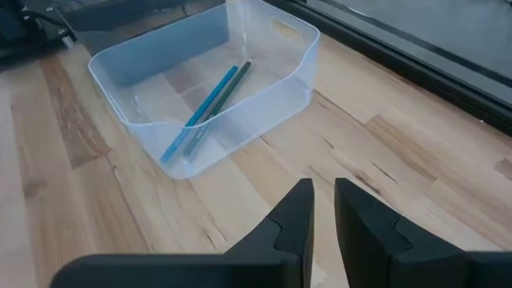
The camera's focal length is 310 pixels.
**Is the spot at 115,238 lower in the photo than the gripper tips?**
Yes.

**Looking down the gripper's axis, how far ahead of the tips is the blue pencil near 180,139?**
13.9 centimetres.

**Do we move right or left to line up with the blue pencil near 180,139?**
Left.

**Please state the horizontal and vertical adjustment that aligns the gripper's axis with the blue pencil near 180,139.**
Left 10.4 centimetres / down 3.5 centimetres.

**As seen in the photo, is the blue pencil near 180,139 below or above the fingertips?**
Above.

